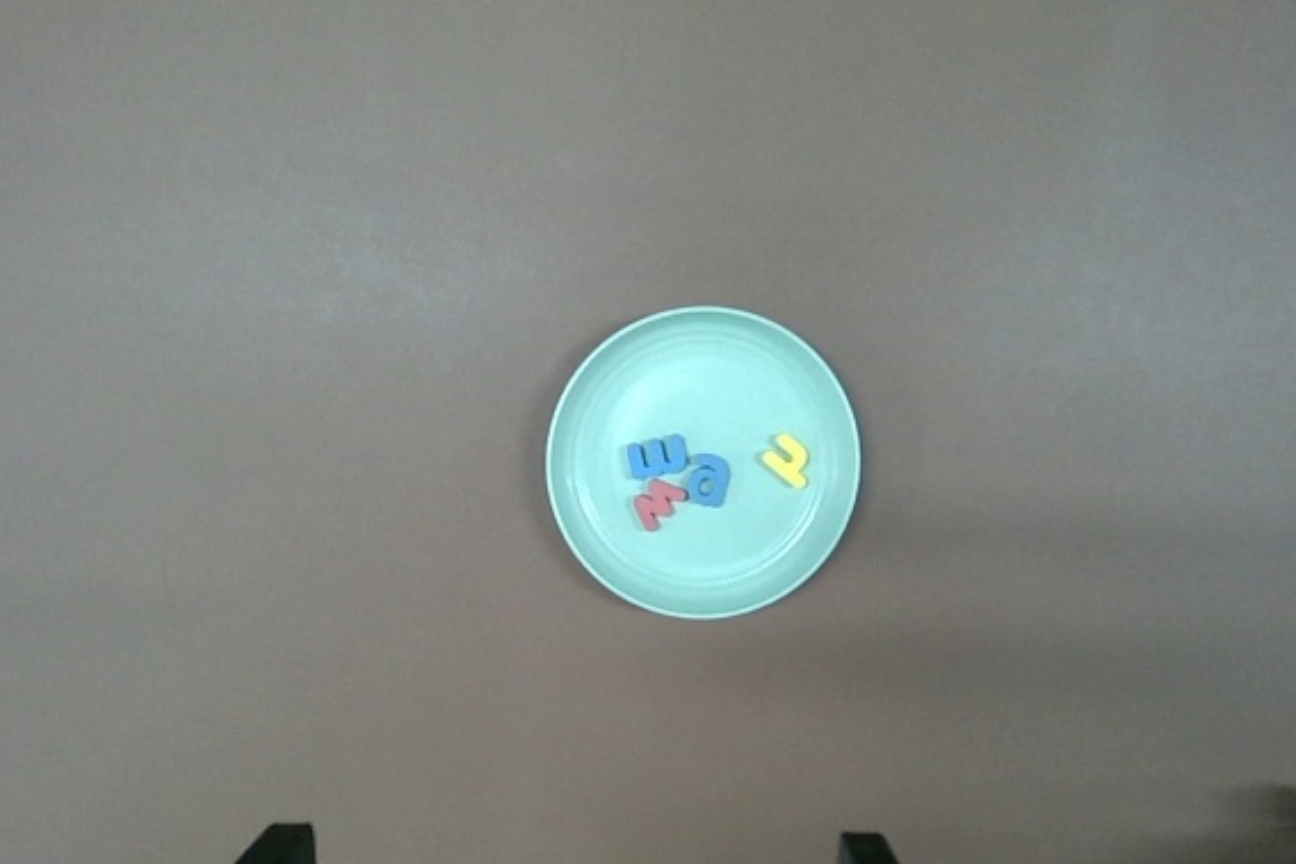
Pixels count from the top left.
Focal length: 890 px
(1) What is the distance between the camera and the green plate?
Solution: 59.4 cm
(2) Tell me if the green plate would slide into a 11 cm opening without touching the sides. (yes/no)
Solution: No
